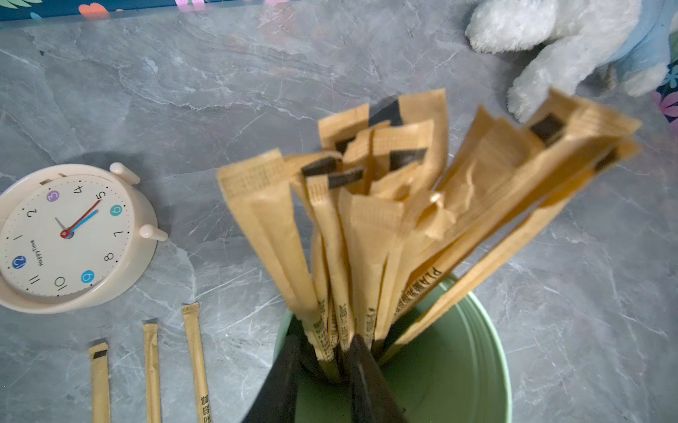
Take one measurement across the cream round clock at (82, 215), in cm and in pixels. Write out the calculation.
Physical size ≈ 12.3 cm
Opposite edges: (81, 164), (84, 307)
Size in the image = √((84 − 81)² + (307 − 164)²) = 143 px
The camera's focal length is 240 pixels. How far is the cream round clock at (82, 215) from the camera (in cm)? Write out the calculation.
Distance from the camera = focal length × physical size ÷ size in the image = 240 × 12.3 ÷ 143 = 20.6 cm
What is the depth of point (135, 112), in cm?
28.1
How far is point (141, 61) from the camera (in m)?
0.300
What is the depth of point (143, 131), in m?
0.276
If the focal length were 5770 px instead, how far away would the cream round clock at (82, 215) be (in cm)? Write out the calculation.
Distance from the camera = focal length × physical size ÷ size in the image = 5770 × 12.3 ÷ 143 = 496.3 cm
